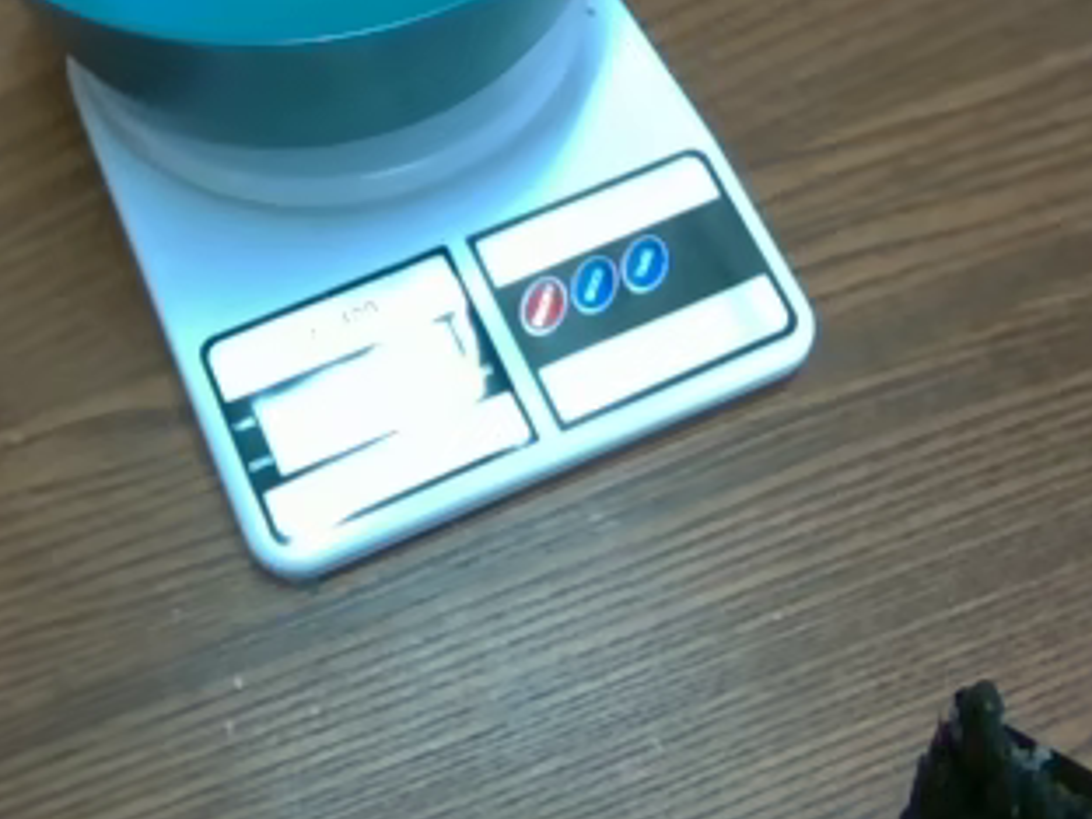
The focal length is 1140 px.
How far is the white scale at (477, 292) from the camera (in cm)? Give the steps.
Actual size ≈ 15.1 cm
Edge pixels: (165, 335), (693, 109)
Size in the image = √((693 − 165)² + (335 − 109)²) = 574 px
Depth = focal length × actual size ÷ size in the image = 1140 × 15.1 ÷ 574 = 30.0 cm
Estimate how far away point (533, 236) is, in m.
0.292
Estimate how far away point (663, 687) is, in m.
0.265
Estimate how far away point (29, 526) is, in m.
0.288
